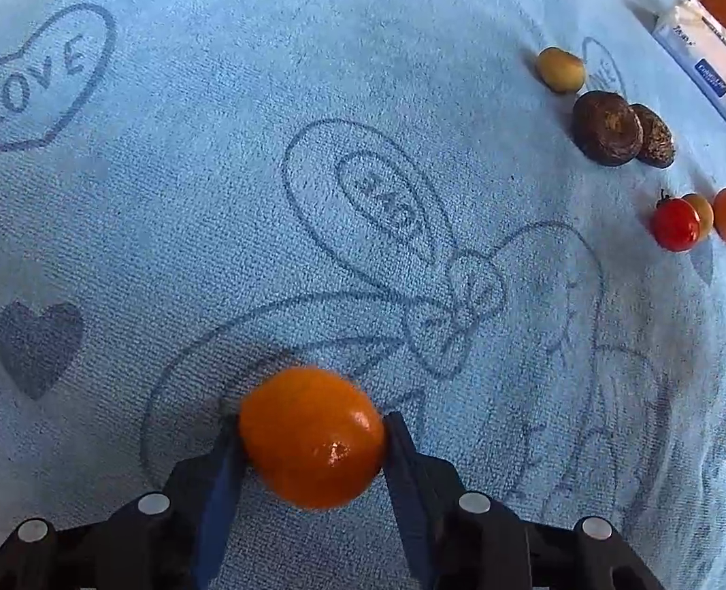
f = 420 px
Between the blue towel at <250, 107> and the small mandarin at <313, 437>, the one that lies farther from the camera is the blue towel.
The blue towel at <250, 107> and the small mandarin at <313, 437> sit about 13 cm from each other.
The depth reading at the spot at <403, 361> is 14 cm.
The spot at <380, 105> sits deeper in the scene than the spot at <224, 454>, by 8 cm.
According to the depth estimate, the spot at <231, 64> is 15 cm from the camera.
